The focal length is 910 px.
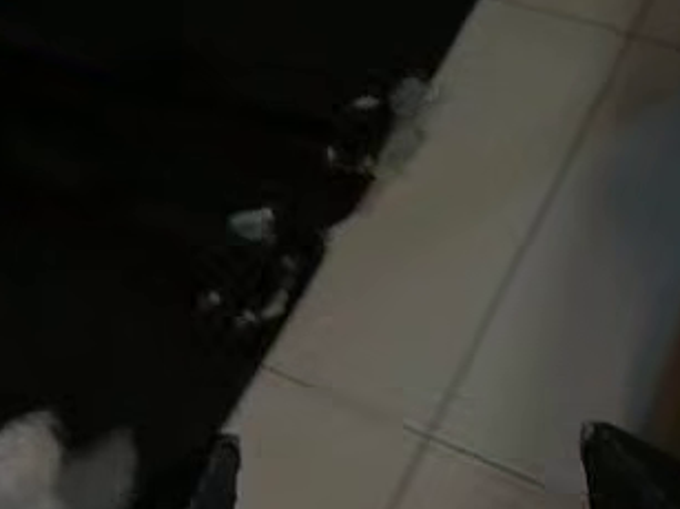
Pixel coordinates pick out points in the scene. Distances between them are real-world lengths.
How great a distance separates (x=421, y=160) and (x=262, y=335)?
26.6 centimetres

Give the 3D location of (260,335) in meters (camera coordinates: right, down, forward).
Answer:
(-0.083, 0.086, 0.948)

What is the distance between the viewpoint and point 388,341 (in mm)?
938

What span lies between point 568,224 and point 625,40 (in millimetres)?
235

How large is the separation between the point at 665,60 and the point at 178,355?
61.4 cm

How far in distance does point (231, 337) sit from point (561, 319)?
0.336 m

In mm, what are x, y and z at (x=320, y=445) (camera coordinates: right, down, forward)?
(-20, 190, 890)

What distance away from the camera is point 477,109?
1.054 meters

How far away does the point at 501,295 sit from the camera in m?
0.945

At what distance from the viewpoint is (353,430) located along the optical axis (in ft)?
2.936

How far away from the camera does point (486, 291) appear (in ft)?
3.122

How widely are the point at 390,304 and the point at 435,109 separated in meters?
0.247

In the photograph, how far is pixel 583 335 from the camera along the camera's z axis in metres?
0.902

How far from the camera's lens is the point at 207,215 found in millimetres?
971

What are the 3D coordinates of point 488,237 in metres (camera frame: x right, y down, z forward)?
(0.156, -0.016, 0.974)

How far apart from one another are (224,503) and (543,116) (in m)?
0.966

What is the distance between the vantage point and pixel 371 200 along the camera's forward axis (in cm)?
101.7

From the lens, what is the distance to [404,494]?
0.855 metres
